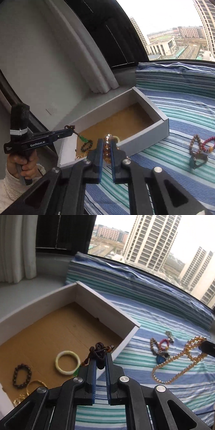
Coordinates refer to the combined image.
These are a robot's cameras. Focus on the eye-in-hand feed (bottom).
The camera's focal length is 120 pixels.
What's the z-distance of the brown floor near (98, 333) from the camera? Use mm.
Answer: About 448 millimeters.
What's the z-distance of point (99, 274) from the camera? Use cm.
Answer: I'd say 60.9 centimeters.
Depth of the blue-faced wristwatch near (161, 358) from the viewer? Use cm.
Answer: That's 42.2 centimeters.
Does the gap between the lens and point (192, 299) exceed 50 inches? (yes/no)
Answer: no
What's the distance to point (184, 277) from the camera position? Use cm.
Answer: I'd estimate 73.7 centimeters.
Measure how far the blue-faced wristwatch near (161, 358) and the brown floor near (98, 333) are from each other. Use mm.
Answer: 270 millimeters
